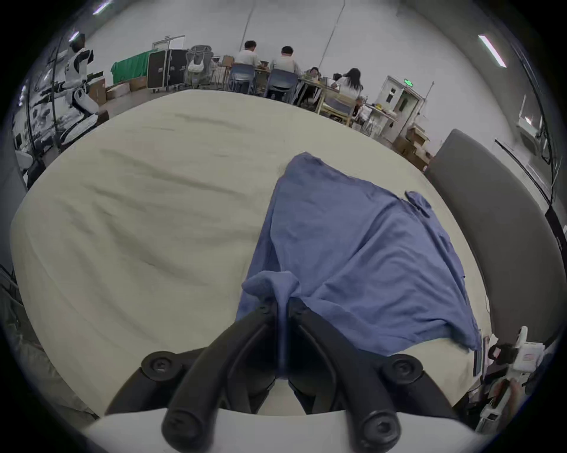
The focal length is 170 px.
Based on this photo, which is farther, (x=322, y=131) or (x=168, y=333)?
(x=322, y=131)

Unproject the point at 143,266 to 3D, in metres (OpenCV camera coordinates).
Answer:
(-0.175, 0.048, 0.158)

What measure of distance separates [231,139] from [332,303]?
1.463 feet

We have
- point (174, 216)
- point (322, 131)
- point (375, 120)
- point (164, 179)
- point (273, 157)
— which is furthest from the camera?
point (375, 120)

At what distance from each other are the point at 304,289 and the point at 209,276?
11.3 cm

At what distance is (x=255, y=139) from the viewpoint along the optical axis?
17.12 inches

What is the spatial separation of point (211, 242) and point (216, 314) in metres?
0.09

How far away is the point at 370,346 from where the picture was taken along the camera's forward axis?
12.5 cm

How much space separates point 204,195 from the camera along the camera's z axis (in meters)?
0.26

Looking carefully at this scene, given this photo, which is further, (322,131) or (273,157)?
(322,131)

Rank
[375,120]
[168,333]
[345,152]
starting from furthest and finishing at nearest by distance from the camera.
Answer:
1. [375,120]
2. [345,152]
3. [168,333]

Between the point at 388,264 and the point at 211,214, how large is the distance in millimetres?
306

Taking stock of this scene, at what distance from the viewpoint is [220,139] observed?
1.282 ft

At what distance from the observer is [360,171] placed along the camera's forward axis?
505 mm

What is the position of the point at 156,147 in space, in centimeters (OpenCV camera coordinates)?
(-31.5, -19.8, 30.9)

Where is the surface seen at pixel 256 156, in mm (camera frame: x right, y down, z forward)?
(-66, -171, 376)

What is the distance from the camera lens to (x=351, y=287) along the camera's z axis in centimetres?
21.2

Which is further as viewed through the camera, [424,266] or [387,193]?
[387,193]

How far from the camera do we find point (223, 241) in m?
0.22

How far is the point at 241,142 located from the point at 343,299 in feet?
1.42

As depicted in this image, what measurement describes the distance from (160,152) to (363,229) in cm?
47.5

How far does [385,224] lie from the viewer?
0.31m

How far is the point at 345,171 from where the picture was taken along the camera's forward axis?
0.46 meters
